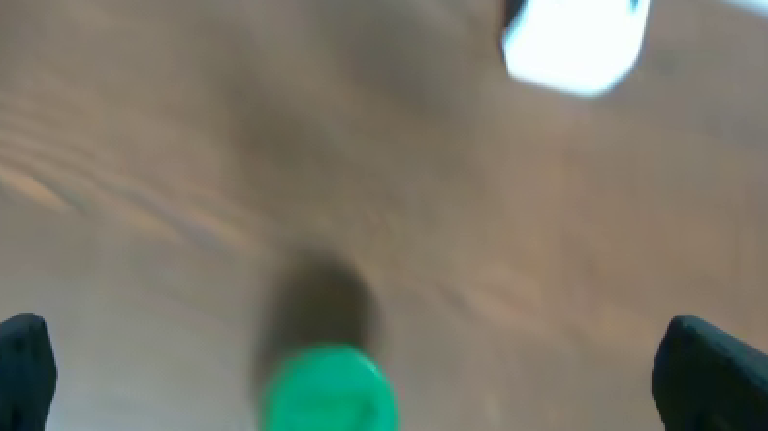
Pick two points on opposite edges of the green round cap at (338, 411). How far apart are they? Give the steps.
Real size ≈ 6.5 cm
Edges: (264, 411), (396, 411)
Size in the image = 396 - 264 = 132 px
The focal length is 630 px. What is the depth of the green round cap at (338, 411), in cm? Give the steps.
Depth = focal length * real size / size in the image = 630 * 6.5 / 132 = 31.0 cm
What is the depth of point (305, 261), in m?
0.41
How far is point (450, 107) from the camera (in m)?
0.47
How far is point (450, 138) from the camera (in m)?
0.46
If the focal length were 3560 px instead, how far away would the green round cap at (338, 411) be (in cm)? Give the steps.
Depth = focal length * real size / size in the image = 3560 * 6.5 / 132 = 175.3 cm
